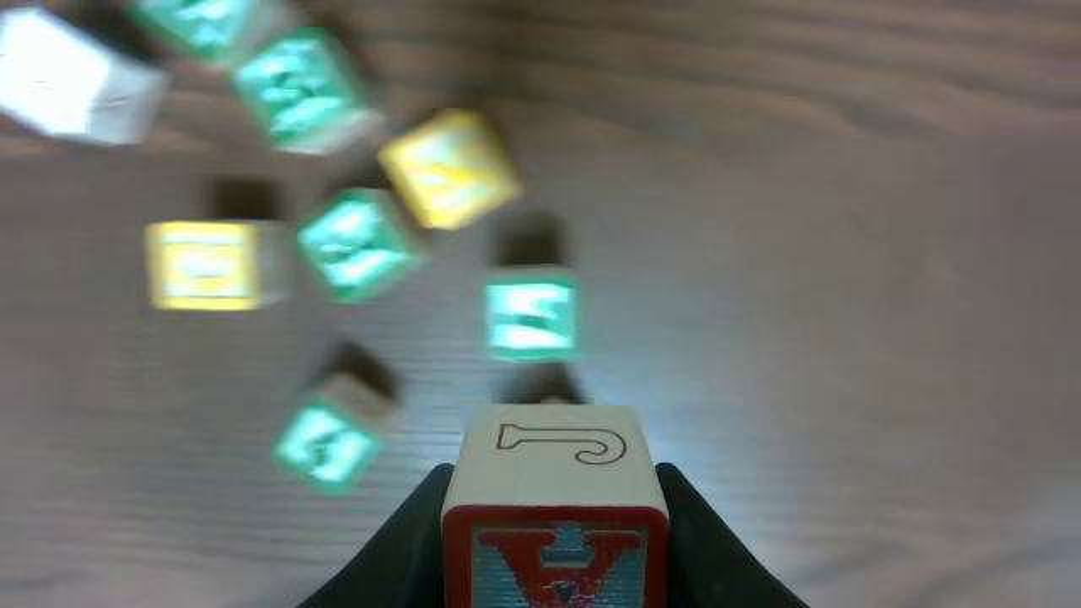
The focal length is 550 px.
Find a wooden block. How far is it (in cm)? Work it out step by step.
Position in the image: (80, 92)
Edge pixels: (42, 131), (92, 37)
Apparent span = sqrt((92 - 42)^2 + (131 - 37)^2) = 106 px
True span: about 3.5 cm
Distance = focal length * true span / apparent span = 550 * 3.5 / 106 = 18.2 cm
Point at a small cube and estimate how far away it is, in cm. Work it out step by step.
Position in the image: (220, 271)
Edge pixels: (217, 222), (217, 309)
Apparent span = 309 - 222 = 87 px
True span: about 3.0 cm
Distance = focal length * true span / apparent span = 550 * 3.0 / 87 = 19.0 cm
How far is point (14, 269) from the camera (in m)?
0.216
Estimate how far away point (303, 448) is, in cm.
19.9
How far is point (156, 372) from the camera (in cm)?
22.4
